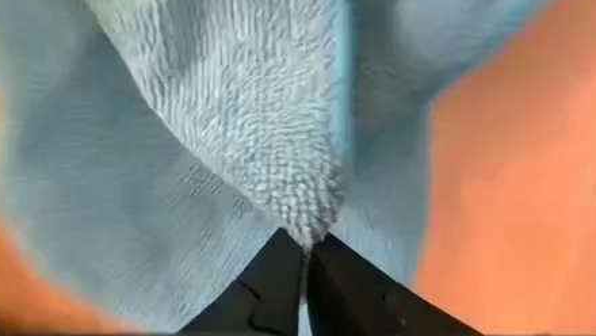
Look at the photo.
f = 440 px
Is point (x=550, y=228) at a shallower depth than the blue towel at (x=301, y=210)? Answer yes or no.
No.
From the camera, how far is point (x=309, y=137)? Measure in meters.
0.112 m.
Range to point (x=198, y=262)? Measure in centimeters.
15.0 cm.
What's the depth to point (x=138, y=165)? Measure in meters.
0.137 m.
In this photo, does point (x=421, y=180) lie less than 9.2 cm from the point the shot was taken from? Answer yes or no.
No.
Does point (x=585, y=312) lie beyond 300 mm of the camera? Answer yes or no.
No.
